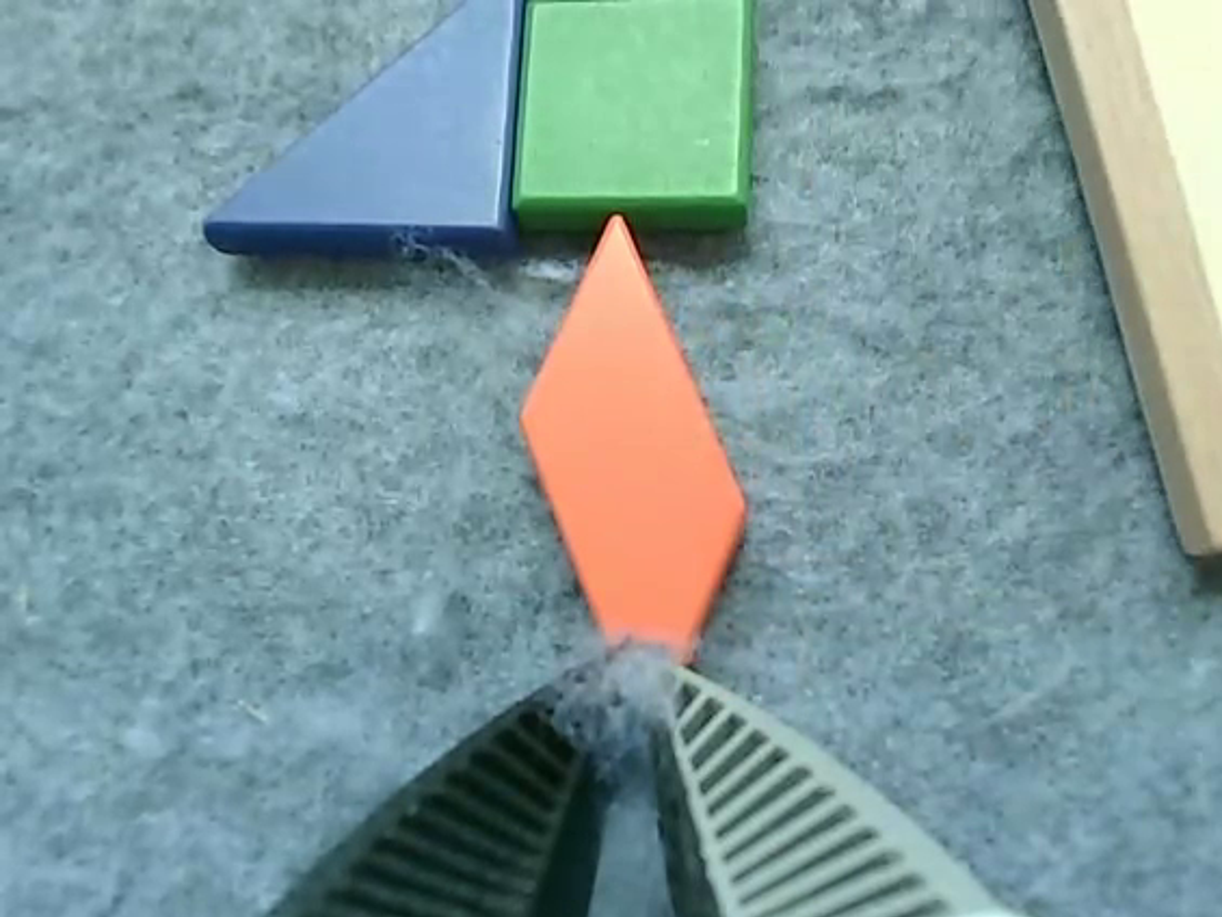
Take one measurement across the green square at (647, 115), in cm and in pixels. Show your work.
Actual size ≈ 3.3 cm
Edges: (520, 115), (749, 115)
Size in pixels = 749 - 520 = 229 px
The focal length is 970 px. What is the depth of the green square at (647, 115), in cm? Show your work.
Distance = focal length × actual size / size in pixels = 970 × 3.3 / 229 = 14.0 cm
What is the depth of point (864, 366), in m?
0.143
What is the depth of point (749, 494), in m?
0.141
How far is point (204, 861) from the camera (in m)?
0.136
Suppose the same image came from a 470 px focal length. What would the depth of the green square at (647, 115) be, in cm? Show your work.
Distance = focal length × actual size / size in pixels = 470 × 3.3 / 229 = 6.8 cm
